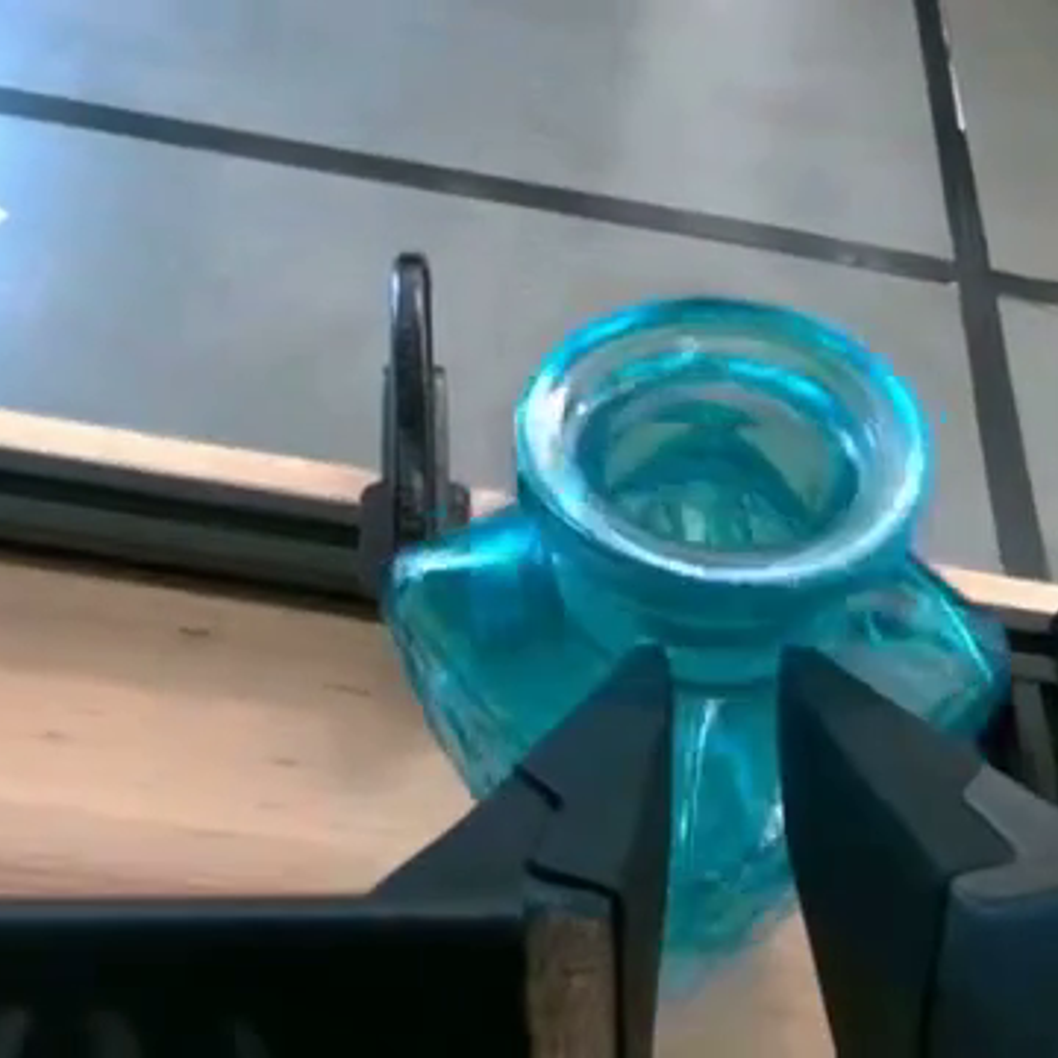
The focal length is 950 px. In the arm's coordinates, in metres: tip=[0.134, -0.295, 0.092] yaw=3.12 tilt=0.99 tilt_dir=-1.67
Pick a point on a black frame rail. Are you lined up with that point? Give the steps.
Black frame rail: at (27, 504)
Spot straight below the gripper: (723, 692)
Gap right in the picture ≈ -0.141 m
Gap up in the picture ≈ 0.083 m
Picture right, in the arm's axes = (cos(yaw), sin(yaw)) = (cos(3.12), sin(3.12)) = (-1.000, 0.022)
Picture up, in the arm's axes = (-sin(yaw), cos(yaw)) = (-0.022, -1.000)
Move = gap right * picture right + gap up * picture up = -0.141 * (-1.000, 0.022) + 0.083 * (-0.022, -1.000) = (0.139, -0.086) m
New position = tip + move = (0.134, -0.295) + (0.139, -0.086) = (0.273, -0.381) m
Distance to move = sqrt(0.139^2 + (-0.086)^2) = 0.163 m
Lined up (within 0.02 m)? 0.163 >= 0.02, so no
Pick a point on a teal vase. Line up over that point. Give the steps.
Teal vase: at (683, 589)
Spot straight below the gripper: (723, 692)
Gap right in the picture ≈ -0.007 m
Gap up in the picture ≈ 0.006 m
Picture right, in the arm's axes = (cos(yaw), sin(yaw)) = (cos(3.12), sin(3.12)) = (-1.000, 0.022)
Picture up, in the arm's axes = (-sin(yaw), cos(yaw)) = (-0.022, -1.000)
Move = gap right * picture right + gap up * picture up = -0.007 * (-1.000, 0.022) + 0.006 * (-0.022, -1.000) = (0.007, -0.006) m
New position = tip + move = (0.134, -0.295) + (0.007, -0.006) = (0.141, -0.301) m
Distance to move = sqrt(0.007^2 + (-0.006)^2) = 0.009 m
Lined up to begin with (within 0.02 m)? 0.009 < 0.02, so yes
